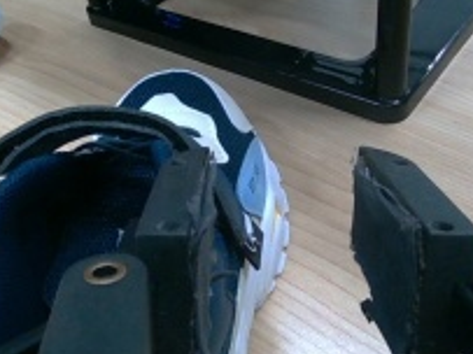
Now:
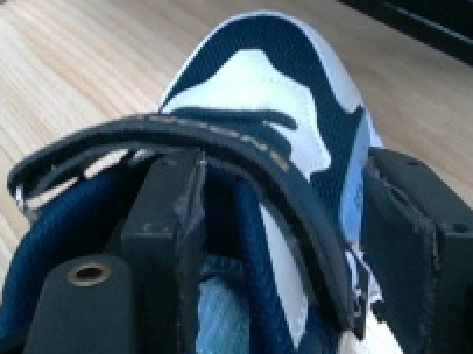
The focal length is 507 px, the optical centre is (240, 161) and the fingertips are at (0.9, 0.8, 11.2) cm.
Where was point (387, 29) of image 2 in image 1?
[274, 89]
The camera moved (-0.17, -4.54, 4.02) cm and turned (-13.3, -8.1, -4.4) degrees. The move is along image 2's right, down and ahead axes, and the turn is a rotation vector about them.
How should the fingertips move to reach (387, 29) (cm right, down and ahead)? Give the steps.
In image 1: (274, 89)
Lens distortion: small
Corrected for the turn = (274, 89) rotated by (13.3, 8.1, 4.4) degrees = (363, -35)
Disparity in y = -35 - 29 = -64 px
Pixels from centre = -35 - 161 = -196 px
Depth = (focal length * move down - pixels from centre * move ahead) / disparity = (507 * (-4.54) - (-196) * 4.02) / (-64) = (-2301.78 - (-787.92)) / (-64) = -1513.86 / (-64) = 23.7 cm
Right of the camera = (x - centre x) * depth / focal length = (387 - 240) * 23.7 / 507 = 6.9 cm
Down from the camera = (y - centre y) * depth / focal length = (29 - 161) * 23.7 / 507 = -6.2 cm
From the fingertips = (right, down, depth) - fingertips = (6.9, -6.2, 23.7) - (0.9, 0.8, 11.2) = (6.0, -7.0, 12.5) cm
Would the fingertips close on that exact spot? no
